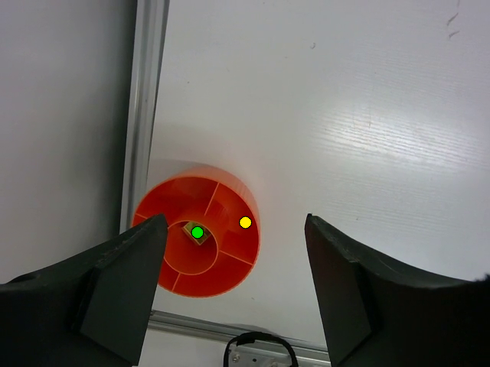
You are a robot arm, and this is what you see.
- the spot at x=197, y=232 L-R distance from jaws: left: 6 centimeters
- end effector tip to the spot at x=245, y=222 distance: 25 centimeters
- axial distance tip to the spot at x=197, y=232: 11 centimeters
